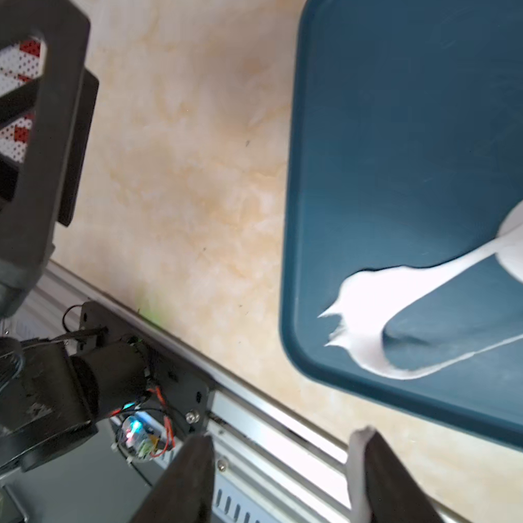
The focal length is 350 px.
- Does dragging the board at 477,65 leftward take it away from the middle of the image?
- no
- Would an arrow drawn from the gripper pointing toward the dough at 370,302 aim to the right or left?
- right
